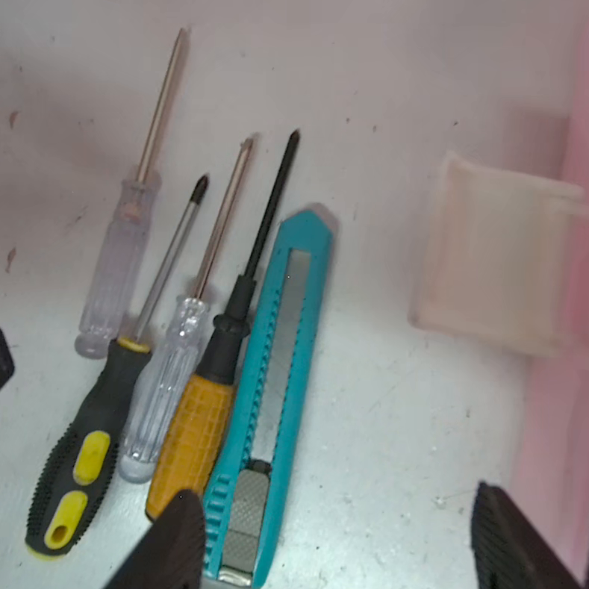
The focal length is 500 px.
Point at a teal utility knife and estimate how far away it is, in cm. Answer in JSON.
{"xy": [246, 491], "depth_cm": 20.0}
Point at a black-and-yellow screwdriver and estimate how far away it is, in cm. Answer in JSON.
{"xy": [77, 472], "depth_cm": 20.0}
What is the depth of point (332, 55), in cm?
23.4
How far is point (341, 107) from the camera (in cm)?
23.1
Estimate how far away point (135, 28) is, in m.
0.245
